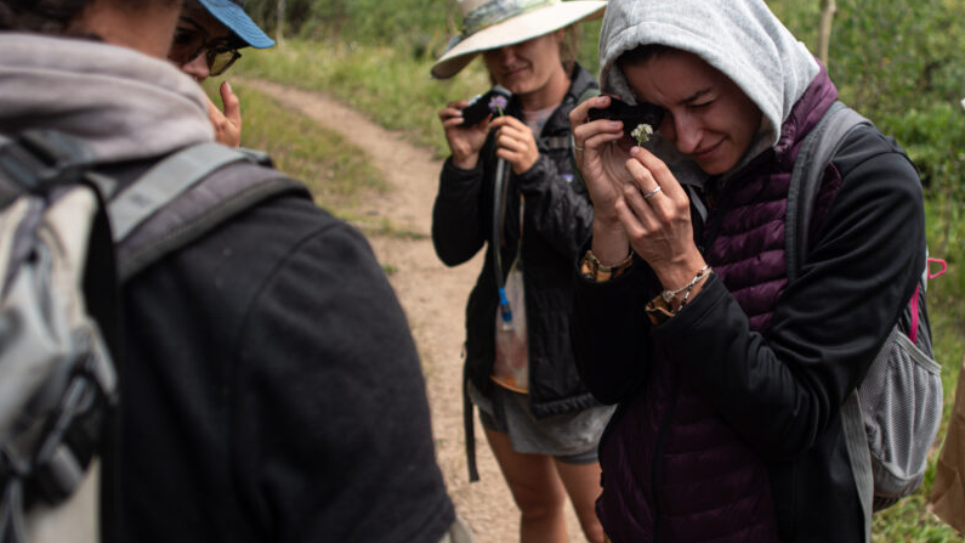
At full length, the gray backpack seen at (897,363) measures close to 1.5 ft.
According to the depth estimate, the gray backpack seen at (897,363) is 5.1 ft from the camera.
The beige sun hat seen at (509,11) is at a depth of 7.7 ft.
